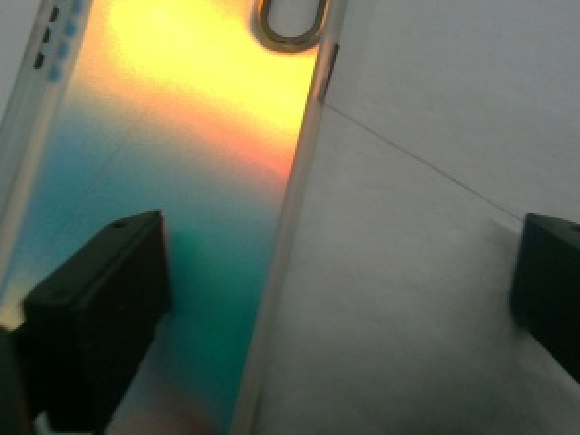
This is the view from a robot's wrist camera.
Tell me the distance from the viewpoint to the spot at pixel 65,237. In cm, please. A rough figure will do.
That's 11 centimetres.
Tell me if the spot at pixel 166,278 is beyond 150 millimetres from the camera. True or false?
false
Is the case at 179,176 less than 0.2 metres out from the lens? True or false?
true
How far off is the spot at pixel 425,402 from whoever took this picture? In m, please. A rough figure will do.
That's 0.10 metres.
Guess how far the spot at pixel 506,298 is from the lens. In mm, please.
99 millimetres.
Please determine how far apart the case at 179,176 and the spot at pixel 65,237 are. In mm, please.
That's roughly 32 millimetres.
